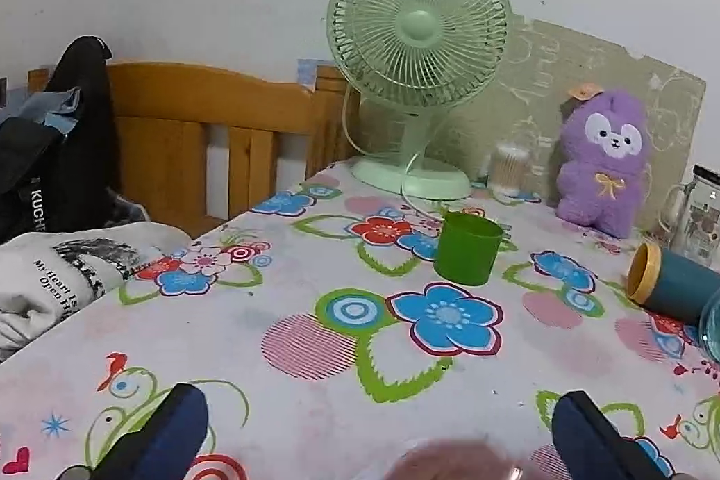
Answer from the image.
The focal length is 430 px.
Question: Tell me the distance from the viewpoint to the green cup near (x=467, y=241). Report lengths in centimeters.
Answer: Estimated at 33.3 centimeters.

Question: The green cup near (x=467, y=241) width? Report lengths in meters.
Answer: Around 0.049 meters, I'd say.

